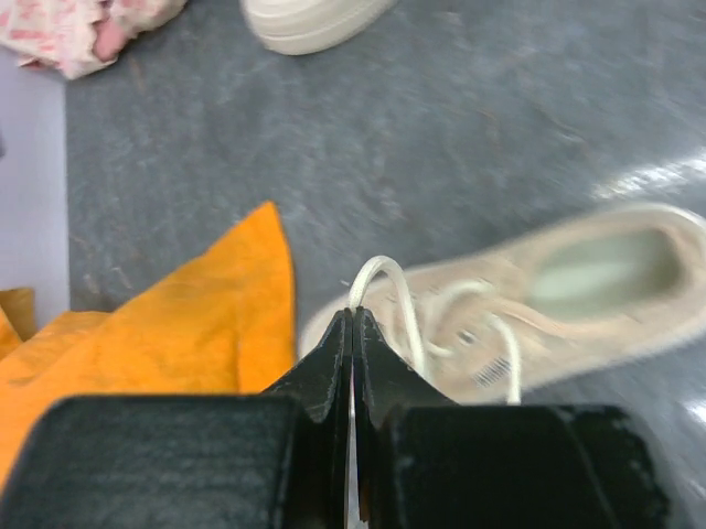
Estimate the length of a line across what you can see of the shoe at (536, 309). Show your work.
Real size ≈ 7.4 cm
Edge pixels: (522, 238), (551, 380)
Apparent size = √((551 − 522)² + (380 − 238)²) = 145 px
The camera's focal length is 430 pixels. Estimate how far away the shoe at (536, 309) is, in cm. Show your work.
Depth = focal length × real size ÷ apparent size = 430 × 7.4 ÷ 145 = 21.9 cm
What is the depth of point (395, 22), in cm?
32.8
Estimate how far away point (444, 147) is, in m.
0.303
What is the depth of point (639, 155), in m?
0.244
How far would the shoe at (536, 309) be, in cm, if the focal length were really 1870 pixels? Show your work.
Depth = focal length × real size ÷ apparent size = 1870 × 7.4 ÷ 145 = 95.4 cm
